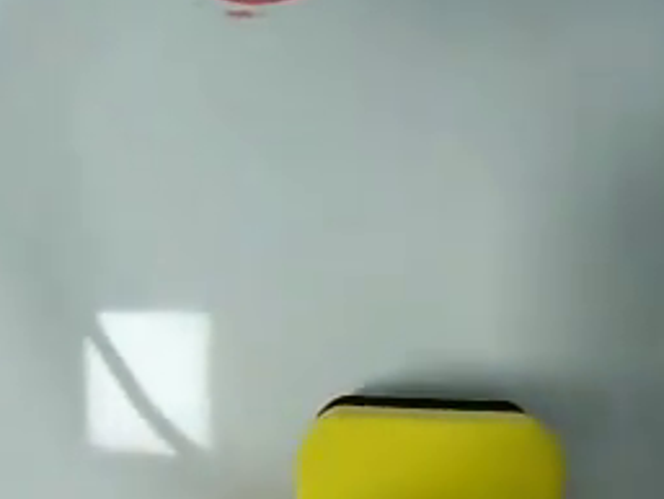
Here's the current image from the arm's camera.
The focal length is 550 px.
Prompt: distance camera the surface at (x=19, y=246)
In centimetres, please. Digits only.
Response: 14.2

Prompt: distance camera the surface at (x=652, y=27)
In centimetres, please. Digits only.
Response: 12.5

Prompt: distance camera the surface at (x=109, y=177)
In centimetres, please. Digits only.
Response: 14.0

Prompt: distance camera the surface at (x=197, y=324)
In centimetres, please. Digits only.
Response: 13.2

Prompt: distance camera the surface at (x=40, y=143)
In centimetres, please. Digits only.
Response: 14.5

